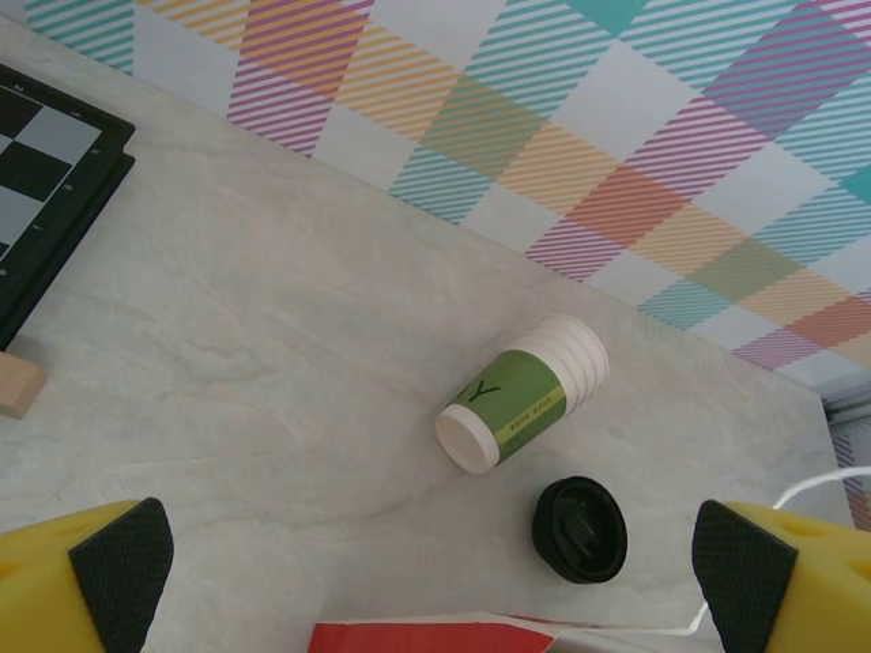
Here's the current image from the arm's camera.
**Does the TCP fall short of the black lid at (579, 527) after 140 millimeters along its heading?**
Yes

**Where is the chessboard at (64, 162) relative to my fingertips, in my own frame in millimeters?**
Should be 267 millimeters to the left, 11 millimeters up and 336 millimeters forward.

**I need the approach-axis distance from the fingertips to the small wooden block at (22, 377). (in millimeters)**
About 215 millimeters, forward only.

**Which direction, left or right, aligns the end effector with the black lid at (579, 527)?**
I'd say right.

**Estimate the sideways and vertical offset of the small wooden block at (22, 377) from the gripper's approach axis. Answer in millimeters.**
To center the small wooden block at (22, 377) on the tool axis, the gripper moves 253 millimeters to the left and 100 millimeters down.

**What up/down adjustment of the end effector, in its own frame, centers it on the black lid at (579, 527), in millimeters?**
The up/down offset of the black lid at (579, 527) from the tool axis, in the gripper frame, is 302 millimeters down.

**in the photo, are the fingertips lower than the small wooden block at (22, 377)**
Yes.

